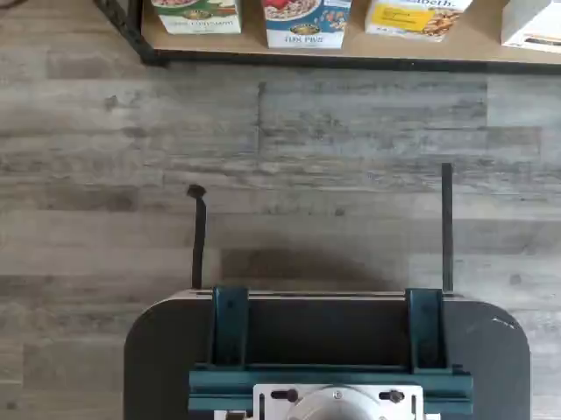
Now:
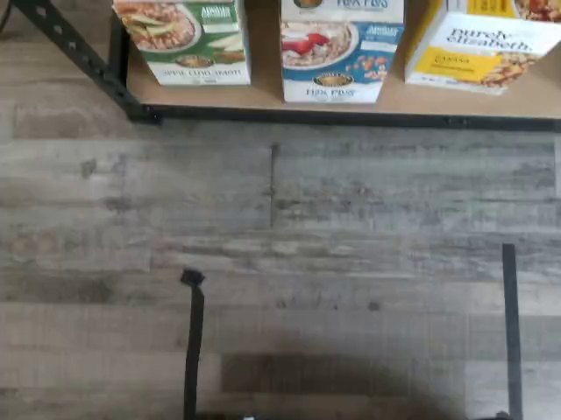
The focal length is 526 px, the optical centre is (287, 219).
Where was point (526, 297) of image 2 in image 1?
[459, 205]
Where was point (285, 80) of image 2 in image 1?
[267, 30]
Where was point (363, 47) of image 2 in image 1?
[326, 4]
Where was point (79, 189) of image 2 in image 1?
[103, 120]
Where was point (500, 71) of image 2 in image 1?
[435, 23]
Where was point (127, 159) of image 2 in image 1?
[142, 96]
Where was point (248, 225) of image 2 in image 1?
[240, 149]
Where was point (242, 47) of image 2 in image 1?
[234, 3]
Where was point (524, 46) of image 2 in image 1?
[448, 3]
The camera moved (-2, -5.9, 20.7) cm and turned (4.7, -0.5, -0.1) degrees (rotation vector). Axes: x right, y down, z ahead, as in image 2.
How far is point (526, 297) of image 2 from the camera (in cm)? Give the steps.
In image 1: (459, 205)
Lens distortion: small
Corrected for the turn = (459, 205) rotated by (-4.7, 0.5, 0.1) degrees = (464, 249)
Shift in x = 464 - 526 = -62 px
Pixels from centre = 464 - 287 = 177 px
Depth = (focal length * move right - pixels from centre * move ahead) / shift = (526 * (-2) - 177 * 20.7) / (-62) = (-1052 - 3663.9) / (-62) = -4715.9 / (-62) = 76.1 cm
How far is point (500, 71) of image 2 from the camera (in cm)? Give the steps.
In image 1: (435, 23)
Lens distortion: small
Corrected for the turn = (435, 23) rotated by (-4.7, 0.5, 0.1) degrees = (436, 71)
Shift in x = 436 - 500 = -64 px
Pixels from centre = 436 - 287 = 149 px
Depth = (focal length * move right - pixels from centre * move ahead) / shift = (526 * (-2) - 149 * 20.7) / (-64) = (-1052 - 3084.3) / (-64) = -4136.3 / (-64) = 64.6 cm
